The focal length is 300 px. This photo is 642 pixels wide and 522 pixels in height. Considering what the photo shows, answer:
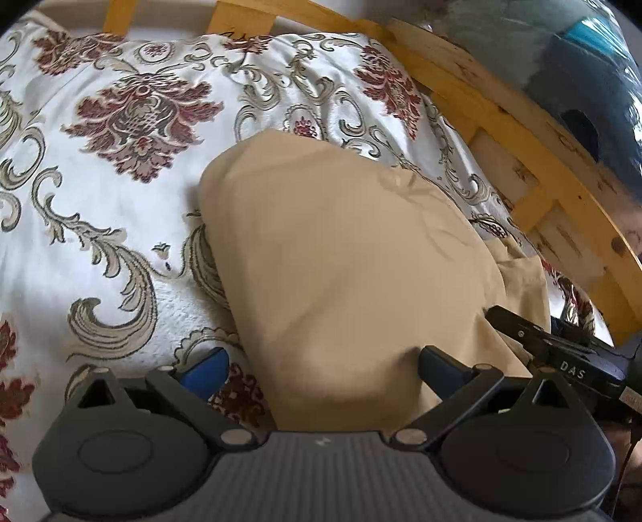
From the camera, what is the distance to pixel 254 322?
0.146 m

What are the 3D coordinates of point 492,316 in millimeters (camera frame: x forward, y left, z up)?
(203, -128, -29)

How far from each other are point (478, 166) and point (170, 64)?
500 millimetres

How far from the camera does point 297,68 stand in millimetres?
369

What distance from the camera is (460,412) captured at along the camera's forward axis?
6.9 centimetres

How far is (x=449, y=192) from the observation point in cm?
39.9

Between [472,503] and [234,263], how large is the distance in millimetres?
153

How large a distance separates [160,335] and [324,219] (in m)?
0.116

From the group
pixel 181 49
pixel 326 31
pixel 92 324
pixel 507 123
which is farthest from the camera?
pixel 326 31

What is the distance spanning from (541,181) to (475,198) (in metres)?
0.135

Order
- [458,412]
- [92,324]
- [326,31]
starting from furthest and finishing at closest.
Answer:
[326,31]
[92,324]
[458,412]

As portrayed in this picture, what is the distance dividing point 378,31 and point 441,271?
2.035ft

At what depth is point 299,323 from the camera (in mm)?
144

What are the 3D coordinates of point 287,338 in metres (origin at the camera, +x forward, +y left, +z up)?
(0.140, 0.018, -0.028)

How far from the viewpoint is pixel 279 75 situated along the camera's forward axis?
347mm

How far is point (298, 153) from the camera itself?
0.660ft

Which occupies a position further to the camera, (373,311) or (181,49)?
(181,49)

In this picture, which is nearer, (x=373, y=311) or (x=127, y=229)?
(x=373, y=311)

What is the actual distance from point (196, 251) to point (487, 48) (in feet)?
1.796

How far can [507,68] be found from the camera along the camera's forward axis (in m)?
0.336

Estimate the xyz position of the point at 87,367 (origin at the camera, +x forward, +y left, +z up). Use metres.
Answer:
(0.114, 0.124, -0.046)

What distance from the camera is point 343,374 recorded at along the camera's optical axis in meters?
0.133

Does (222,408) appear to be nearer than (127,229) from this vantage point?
Yes
